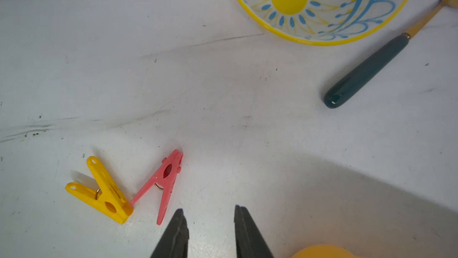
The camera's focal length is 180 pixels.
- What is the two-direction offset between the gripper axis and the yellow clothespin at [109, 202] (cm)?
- The alignment correction needed for the yellow clothespin at [109, 202] in gripper coordinates is 7.5 cm to the left and 3.7 cm down.
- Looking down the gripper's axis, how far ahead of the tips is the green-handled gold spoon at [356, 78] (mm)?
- Close to 83 mm.
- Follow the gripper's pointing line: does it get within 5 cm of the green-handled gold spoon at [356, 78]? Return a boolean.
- False
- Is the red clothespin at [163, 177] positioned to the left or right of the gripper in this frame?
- I'd say left.
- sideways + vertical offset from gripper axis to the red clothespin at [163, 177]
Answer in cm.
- In gripper coordinates, pointing the fingers straight at the red clothespin at [163, 177] calls for a shift of 3.2 cm to the left and 2.1 cm down.
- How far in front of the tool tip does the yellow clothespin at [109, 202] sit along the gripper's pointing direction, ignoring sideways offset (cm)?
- About 3.6 cm, forward only.
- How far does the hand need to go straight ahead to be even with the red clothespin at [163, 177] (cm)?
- Around 4.4 cm to go.
